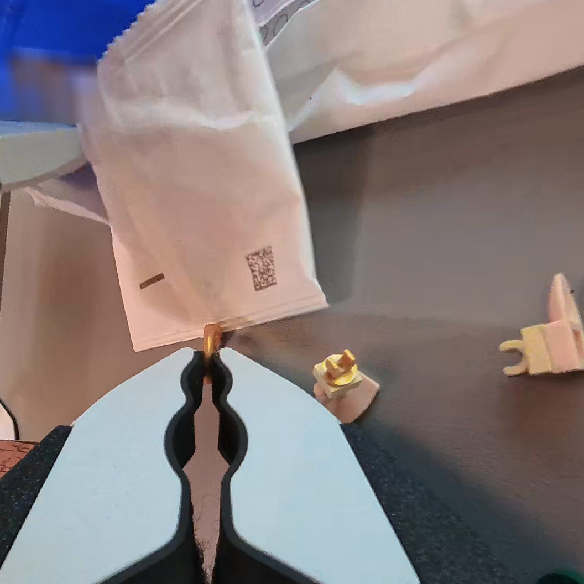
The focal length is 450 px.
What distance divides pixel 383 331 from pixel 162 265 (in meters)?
0.080

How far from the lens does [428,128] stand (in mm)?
113

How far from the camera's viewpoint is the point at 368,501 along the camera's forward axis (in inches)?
2.96

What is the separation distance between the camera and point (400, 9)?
108mm

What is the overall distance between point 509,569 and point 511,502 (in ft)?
0.040

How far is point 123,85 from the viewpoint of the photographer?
133 millimetres

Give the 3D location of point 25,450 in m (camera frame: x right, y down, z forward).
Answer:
(-0.170, 0.100, 0.244)

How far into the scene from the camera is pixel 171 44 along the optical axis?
0.125 m

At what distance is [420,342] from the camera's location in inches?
4.07

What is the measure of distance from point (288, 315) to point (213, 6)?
0.246ft

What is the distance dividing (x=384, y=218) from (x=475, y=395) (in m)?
0.046

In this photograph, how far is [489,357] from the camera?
3.67 inches

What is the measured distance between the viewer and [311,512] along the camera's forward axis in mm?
71

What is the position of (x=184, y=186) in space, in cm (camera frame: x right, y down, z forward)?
(-3.2, -2.9, 13.3)

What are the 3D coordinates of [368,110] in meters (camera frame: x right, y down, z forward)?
(0.015, -0.038, 0.116)

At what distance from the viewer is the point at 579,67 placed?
9.6 centimetres
